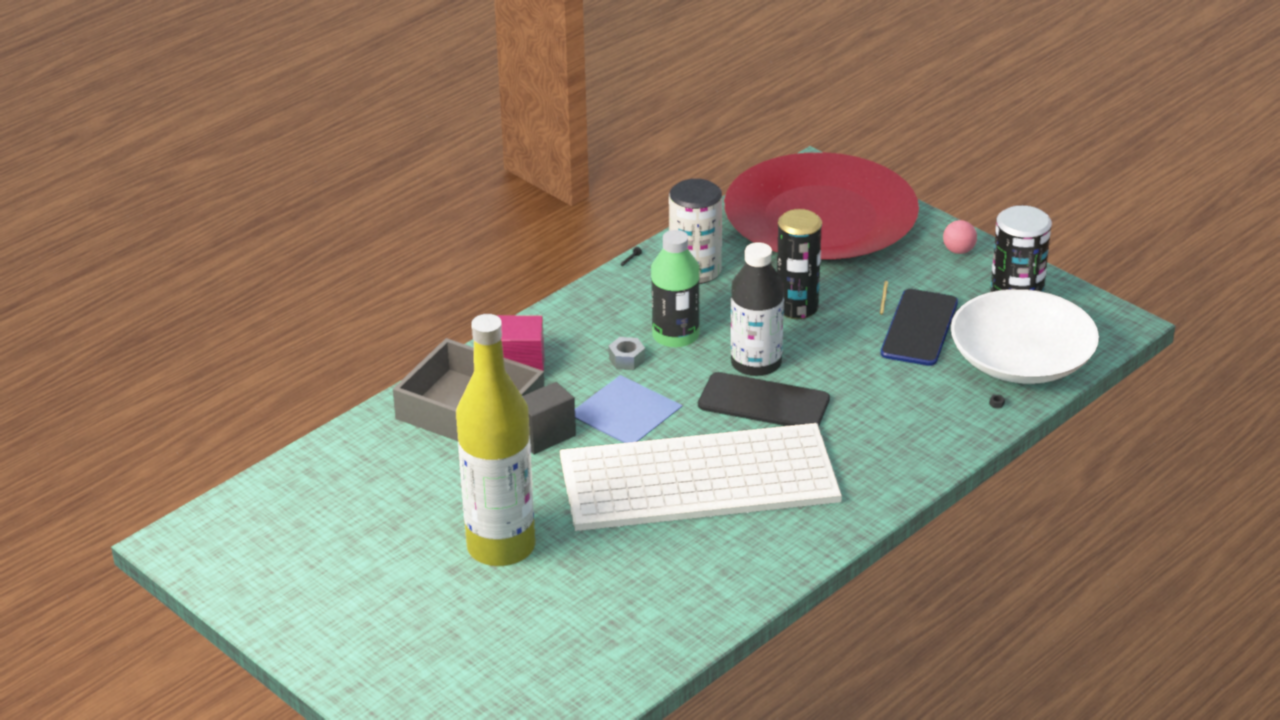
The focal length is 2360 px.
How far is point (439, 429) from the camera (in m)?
2.75
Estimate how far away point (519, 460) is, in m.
2.50
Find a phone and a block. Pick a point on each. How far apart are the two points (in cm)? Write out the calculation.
Phone: pixel (763, 400), depth ≈ 278.8 cm
Block: pixel (550, 417), depth ≈ 270.9 cm
Gap across the image ≈ 24.9 cm
Depth gap = 278.8 − 270.9 = 7.9 cm
Distance = √(gap across the image² + depth gap²) = √(24.9² + 7.9²) = 26.1 cm
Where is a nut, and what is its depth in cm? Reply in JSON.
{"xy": [626, 353], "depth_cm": 284.5}
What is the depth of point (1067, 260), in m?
4.32
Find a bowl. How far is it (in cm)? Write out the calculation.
Pixel: (1024, 335)
Opposite edges: (953, 336), (1097, 336)
Size in pixels = 1097 − 953 = 144 px
Physical size ≈ 17.2 cm
Depth = focal length × physical size ÷ size in pixels = 2360 × 17.2 ÷ 144 = 281.9 cm
